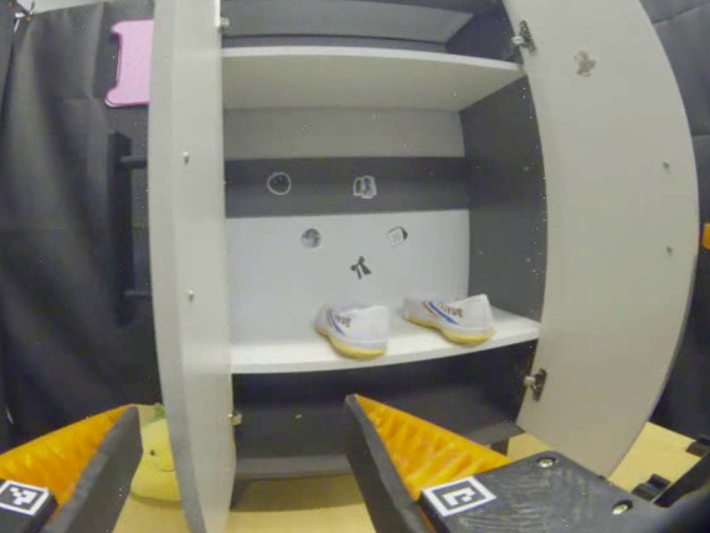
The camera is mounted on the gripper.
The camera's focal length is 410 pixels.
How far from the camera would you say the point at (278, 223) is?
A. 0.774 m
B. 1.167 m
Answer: A. 0.774 m
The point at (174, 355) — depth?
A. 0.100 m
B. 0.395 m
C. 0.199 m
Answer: C. 0.199 m
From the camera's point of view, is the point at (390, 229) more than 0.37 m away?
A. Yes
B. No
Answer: A. Yes
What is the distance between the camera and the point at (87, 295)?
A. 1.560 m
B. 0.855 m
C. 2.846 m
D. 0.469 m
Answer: B. 0.855 m
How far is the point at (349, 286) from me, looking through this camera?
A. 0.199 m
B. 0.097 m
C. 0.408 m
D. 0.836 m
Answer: D. 0.836 m
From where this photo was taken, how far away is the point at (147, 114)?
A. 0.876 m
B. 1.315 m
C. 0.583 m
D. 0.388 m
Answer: A. 0.876 m
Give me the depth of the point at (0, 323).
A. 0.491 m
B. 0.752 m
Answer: B. 0.752 m
